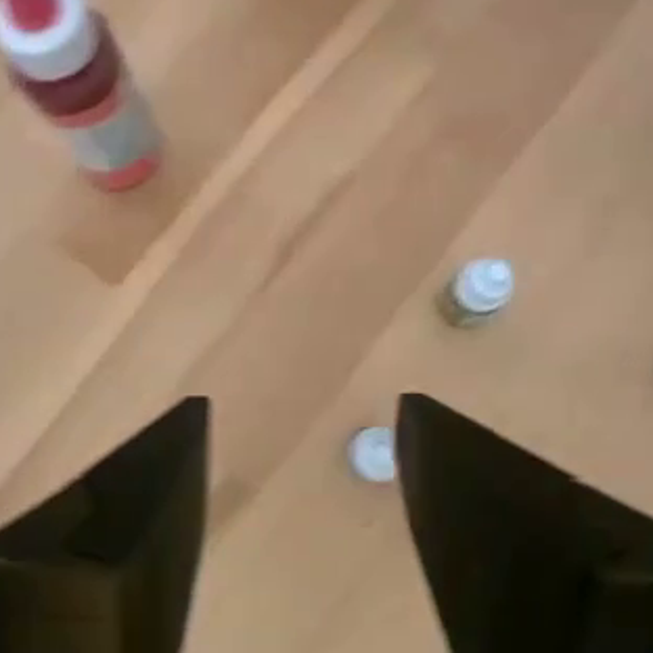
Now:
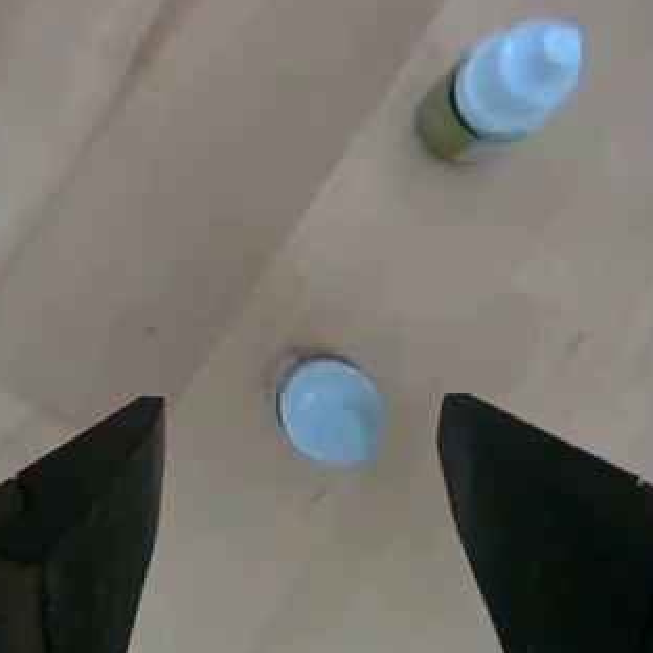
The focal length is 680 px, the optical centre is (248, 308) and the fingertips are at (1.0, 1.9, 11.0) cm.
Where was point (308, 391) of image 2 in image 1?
[366, 445]
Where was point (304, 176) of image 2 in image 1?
[371, 329]
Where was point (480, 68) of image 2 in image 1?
[463, 278]
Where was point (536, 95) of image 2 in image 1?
[492, 293]
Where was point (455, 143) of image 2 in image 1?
[456, 316]
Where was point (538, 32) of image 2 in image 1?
[487, 264]
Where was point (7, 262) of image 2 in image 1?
[196, 365]
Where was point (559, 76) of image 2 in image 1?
[502, 285]
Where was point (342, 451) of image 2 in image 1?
[383, 473]
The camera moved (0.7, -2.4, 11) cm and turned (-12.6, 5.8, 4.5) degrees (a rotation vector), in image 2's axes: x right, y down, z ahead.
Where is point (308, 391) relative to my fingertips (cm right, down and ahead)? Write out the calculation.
In image 1: (366, 445)
Lens distortion: small
Corrected for the turn = (366, 445) rotated by (12.6, -5.8, -4.5) degrees = (299, 286)
Parallax in y = 286 - 391 = -105 px
Pixels from centre = 286 - 308 = -22 px
Depth = (focal length * move down - pixels from centre * move ahead) / parallax = (680 * (-2.4) - (-22) * 11) / (-105) = (-1632 - (-242)) / (-105) = -1390 / (-105) = 13.2 cm
Right of the camera = (x - centre x) * depth / focal length = (308 - 248) * 13.2 / 680 = 1.2 cm
Down from the camera = (y - centre y) * depth / focal length = (391 - 308) * 13.2 / 680 = 1.6 cm
From the fingertips = (right, down, depth) - fingertips = (1.2, 1.6, 13.2) - (1.0, 1.9, 11.0) = (0.2, -0.3, 2.2) cm
Would closing now pinch that exact spot? no
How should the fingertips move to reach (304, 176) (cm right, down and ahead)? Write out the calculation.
In image 1: (371, 329)
Lens distortion: small
Corrected for the turn = (371, 329) rotated by (12.6, -5.8, -4.5) degrees = (298, 171)
Parallax in x = 298 - 304 = -6 px, too small to triangulate
Depth ≈ 15.1 cm
Right of the camera = (x - centre x) * depth / focal length = (304 - 248) * 15.1 / 680 = 1.2 cm
Down from the camera = (y - centre y) * depth / focal length = (176 - 308) * 15.1 / 680 = -2.9 cm
From the fingertips = (right, down, depth) - fingertips = (1.2, -2.9, 15.1) - (1.0, 1.9, 11.0) = (0.2, -4.8, 4.1) cm
Would closing now pinch that exact spot? no
